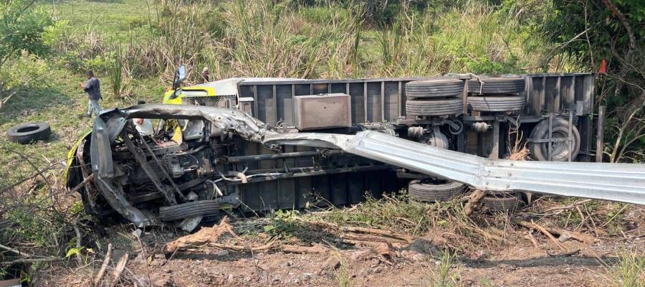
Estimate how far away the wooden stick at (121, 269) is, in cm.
602.3
